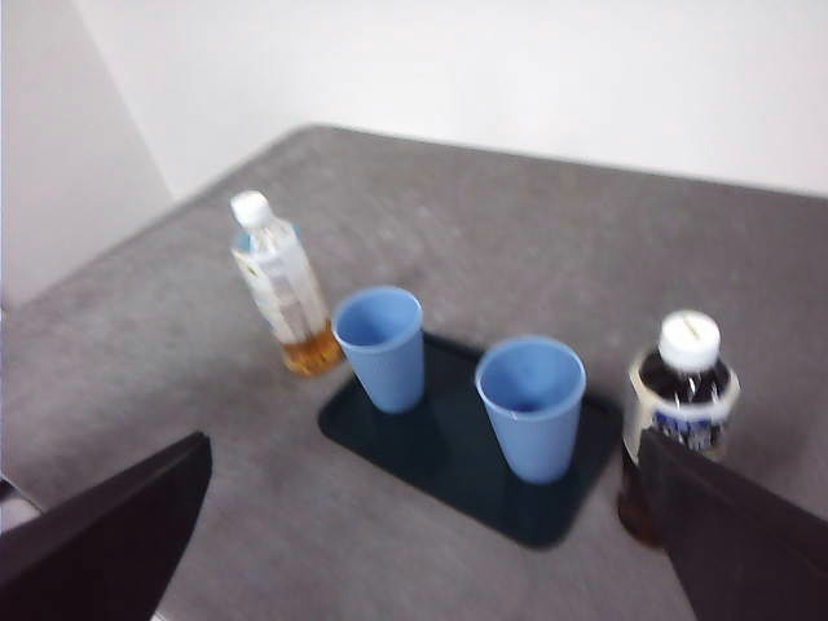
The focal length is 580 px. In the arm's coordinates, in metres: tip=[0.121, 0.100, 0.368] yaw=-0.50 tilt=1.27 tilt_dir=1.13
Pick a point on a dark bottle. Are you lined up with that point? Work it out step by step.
Dark bottle: at (675, 413)
Where the gripper would land if lowered vertically: below the picture
Error right in the picture ≈ 0.111 m
Error up in the picture ≈ 0.151 m
Picture right, in the arm's axes = (cos(yaw), sin(yaw)) = (cos(-0.50), sin(-0.50)) = (0.878, -0.479)
Picture up, in the arm's axes = (-sin(yaw), cos(yaw)) = (0.479, 0.878)
Move = error right × picture right + error up × picture up = 0.111 × (0.878, -0.479) + 0.151 × (0.479, 0.878) = (0.170, 0.079) m
Goal = tip + move = (0.121, 0.100) + (0.170, 0.079) = (0.291, 0.179) m
Distance to move = √(0.170² + 0.079²) = 0.187 m
Lined up (within 0.02 m)? 0.187 ≥ 0.02, so no
